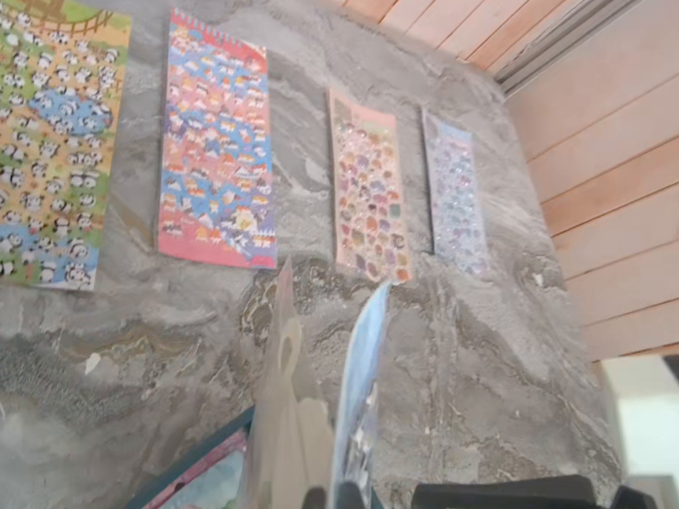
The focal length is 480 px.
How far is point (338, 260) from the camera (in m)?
0.432
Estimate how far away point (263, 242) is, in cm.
38.8
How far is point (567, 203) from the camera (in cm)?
72.6
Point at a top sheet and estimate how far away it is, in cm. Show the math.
Location: (214, 158)
Endpoints: (164, 137), (269, 140)
Apparent span = √((269 − 164)² + (140 − 137)²) = 105 px
Physical span ≈ 9.0 cm
Distance = focal length × physical span ÷ apparent span = 480 × 9.0 ÷ 105 = 41.1 cm
